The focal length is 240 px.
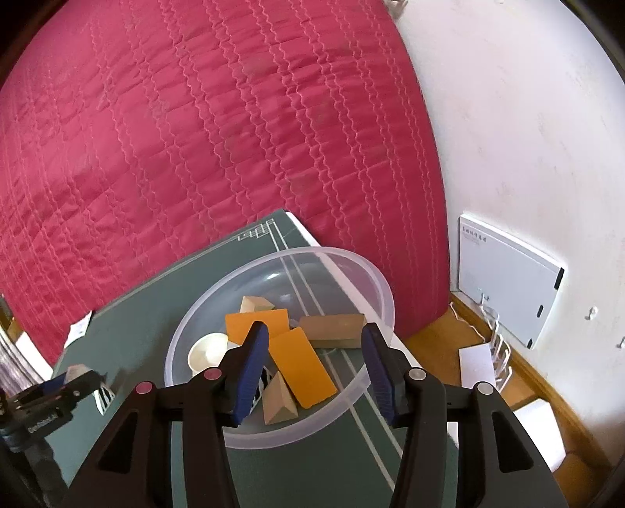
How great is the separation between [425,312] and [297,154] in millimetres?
774

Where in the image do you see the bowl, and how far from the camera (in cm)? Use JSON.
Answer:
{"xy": [374, 274], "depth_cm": 20.7}

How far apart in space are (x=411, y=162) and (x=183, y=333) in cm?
67.5

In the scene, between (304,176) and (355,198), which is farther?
(355,198)

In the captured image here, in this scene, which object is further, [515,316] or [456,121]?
[515,316]

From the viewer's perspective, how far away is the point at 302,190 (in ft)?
1.821

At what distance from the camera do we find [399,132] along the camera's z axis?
21.95 inches

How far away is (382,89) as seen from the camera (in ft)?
1.613

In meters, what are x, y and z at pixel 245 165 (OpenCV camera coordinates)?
(-0.153, -0.223, 0.495)

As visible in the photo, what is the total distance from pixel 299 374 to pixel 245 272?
6.55 inches

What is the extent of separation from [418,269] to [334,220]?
0.378 meters

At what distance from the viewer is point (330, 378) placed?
16.3 cm

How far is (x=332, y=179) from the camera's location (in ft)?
1.847

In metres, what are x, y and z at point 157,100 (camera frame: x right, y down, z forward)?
(-0.352, -0.369, 0.358)

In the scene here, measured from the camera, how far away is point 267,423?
15.1cm

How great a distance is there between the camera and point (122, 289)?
0.497 m

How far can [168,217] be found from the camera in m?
0.484

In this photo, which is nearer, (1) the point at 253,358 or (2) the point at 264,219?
(1) the point at 253,358
